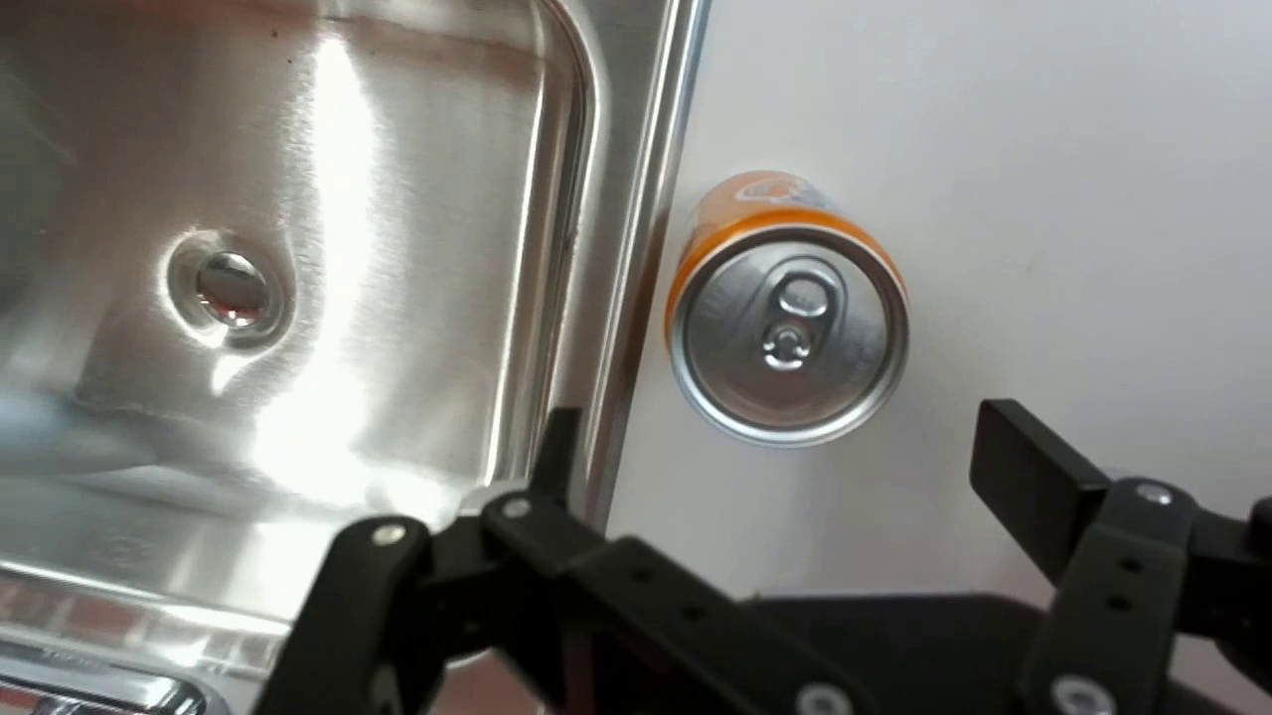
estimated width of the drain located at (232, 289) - 1.7 inches.
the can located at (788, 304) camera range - 6.9 inches.
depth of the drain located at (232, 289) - 16.5 inches.
